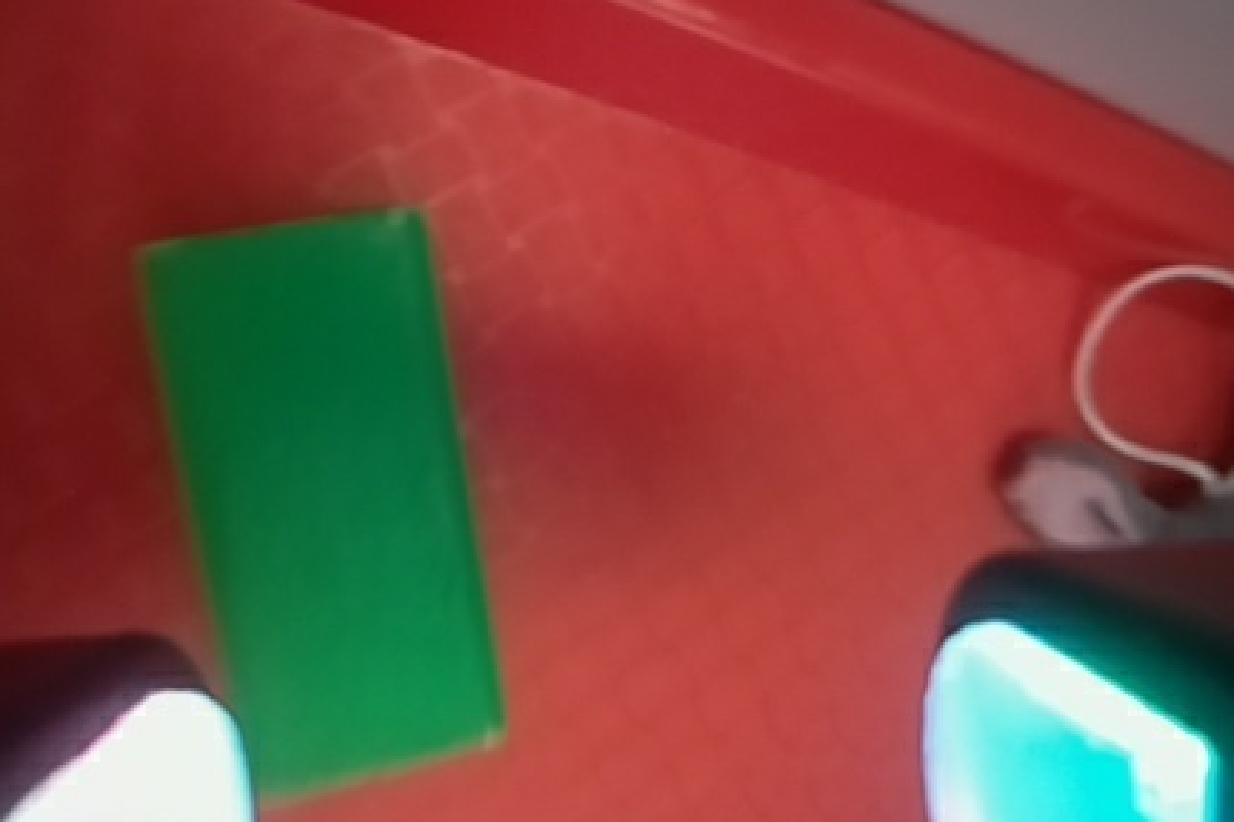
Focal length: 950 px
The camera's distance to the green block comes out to 0.105 m.
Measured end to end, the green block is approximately 0.065 m.
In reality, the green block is 0.031 m wide.
